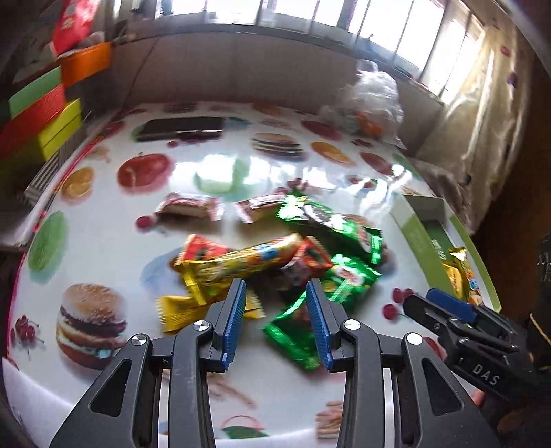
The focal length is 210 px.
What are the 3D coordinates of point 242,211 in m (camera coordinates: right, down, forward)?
(-0.033, -0.021, 0.221)

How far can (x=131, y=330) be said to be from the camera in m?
0.135

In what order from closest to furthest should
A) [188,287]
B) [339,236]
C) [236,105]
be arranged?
[188,287]
[339,236]
[236,105]

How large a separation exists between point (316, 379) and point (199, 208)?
197 millimetres

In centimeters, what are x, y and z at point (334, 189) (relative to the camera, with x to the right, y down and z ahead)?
(8.9, -6.2, 29.8)

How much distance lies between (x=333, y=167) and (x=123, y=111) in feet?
1.699

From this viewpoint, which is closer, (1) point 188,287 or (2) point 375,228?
(1) point 188,287

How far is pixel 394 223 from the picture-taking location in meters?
0.281

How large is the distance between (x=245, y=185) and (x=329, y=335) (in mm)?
223

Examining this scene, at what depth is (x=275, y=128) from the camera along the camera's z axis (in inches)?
15.34

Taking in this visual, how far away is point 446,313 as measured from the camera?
0.339 ft

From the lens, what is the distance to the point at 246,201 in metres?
0.228

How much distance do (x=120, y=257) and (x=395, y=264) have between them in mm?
313

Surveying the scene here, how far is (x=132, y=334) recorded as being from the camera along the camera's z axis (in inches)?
5.23

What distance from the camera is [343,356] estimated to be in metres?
0.065

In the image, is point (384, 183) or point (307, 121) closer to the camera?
point (384, 183)

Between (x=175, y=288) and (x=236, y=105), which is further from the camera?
(x=236, y=105)

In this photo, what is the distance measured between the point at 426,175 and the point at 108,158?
2.790ft

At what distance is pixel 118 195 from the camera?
0.705 ft

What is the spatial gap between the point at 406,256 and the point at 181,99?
1.951 feet

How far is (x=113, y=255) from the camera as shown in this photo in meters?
0.169

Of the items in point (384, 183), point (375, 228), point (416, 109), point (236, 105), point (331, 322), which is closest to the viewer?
point (331, 322)

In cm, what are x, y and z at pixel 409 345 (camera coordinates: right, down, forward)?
(5.2, 4.4, 6.0)
